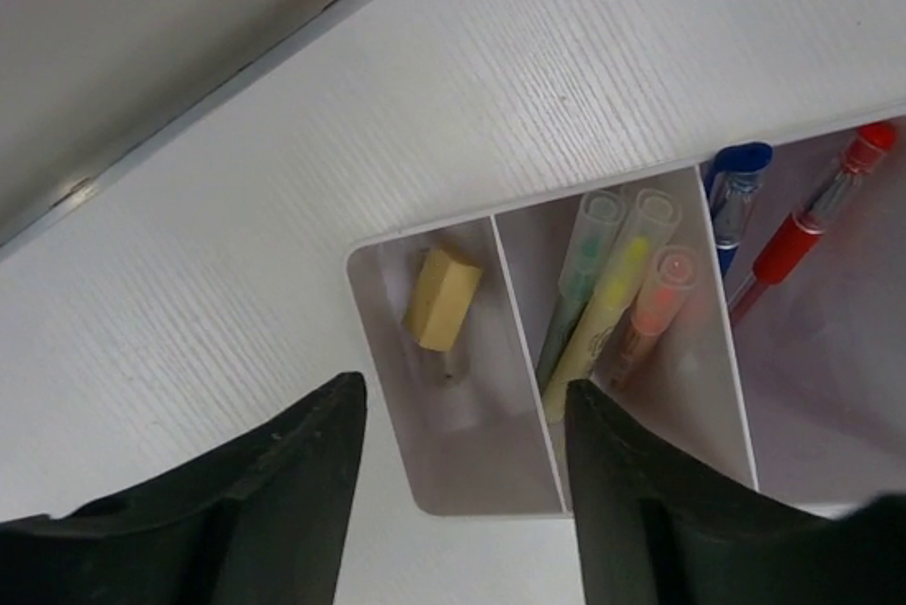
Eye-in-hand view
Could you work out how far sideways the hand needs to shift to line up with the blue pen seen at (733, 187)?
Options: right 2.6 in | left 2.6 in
right 2.6 in
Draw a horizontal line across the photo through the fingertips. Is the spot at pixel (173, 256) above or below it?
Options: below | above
above
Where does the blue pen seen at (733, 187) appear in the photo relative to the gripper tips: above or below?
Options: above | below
above
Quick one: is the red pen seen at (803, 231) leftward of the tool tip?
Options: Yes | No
No
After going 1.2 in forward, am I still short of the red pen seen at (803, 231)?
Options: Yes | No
Yes
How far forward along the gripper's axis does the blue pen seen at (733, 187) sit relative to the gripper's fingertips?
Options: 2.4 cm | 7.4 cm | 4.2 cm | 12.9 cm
4.2 cm
